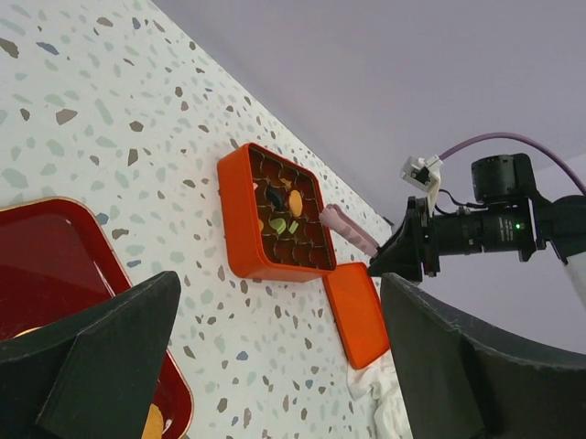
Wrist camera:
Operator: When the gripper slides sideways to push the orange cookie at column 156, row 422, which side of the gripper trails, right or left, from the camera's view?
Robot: Right.
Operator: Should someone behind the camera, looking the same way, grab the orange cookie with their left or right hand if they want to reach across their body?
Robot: Right.
